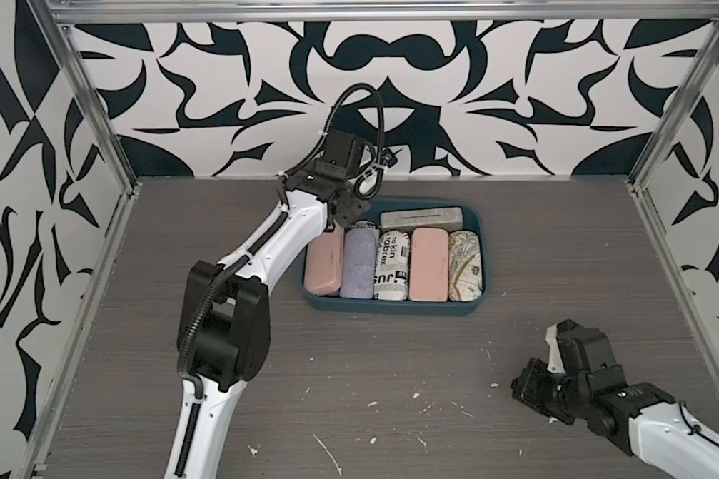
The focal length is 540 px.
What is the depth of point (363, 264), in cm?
100.6
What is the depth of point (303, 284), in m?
0.983
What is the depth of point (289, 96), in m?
1.113
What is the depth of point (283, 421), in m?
0.907
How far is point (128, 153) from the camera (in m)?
1.219
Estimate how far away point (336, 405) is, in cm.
90.2
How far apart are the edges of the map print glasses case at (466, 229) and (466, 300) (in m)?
0.147
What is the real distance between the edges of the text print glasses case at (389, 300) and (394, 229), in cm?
14.5
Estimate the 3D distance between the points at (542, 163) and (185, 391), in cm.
95.4
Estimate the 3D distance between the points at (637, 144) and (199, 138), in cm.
97.7
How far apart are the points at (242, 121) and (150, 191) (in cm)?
27.9
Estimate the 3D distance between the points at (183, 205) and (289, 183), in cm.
57.0
